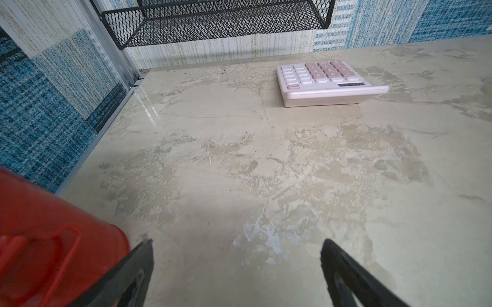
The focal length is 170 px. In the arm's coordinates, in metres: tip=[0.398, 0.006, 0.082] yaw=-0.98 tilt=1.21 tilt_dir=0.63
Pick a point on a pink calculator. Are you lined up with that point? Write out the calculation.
Pink calculator: pixel (325, 82)
Going straight down, the gripper lands at: (246, 269)
Offset right in the image ≈ 0.124 m
Offset up in the image ≈ 0.208 m
Image right, in the arm's axes = (cos(yaw), sin(yaw)) = (cos(-0.98), sin(-0.98)) = (0.557, -0.830)
Image up, in the arm's axes = (-sin(yaw), cos(yaw)) = (0.830, 0.557)
Move = offset right * image right + offset up * image up = 0.124 * (0.557, -0.830) + 0.208 * (0.830, 0.557) = (0.242, 0.013) m
New position = tip + move = (0.398, 0.006) + (0.242, 0.013) = (0.640, 0.019) m
Length of the move = sqrt(0.242^2 + 0.013^2) = 0.242 m
Lined up (within 0.02 m)? 0.242 >= 0.02, so no
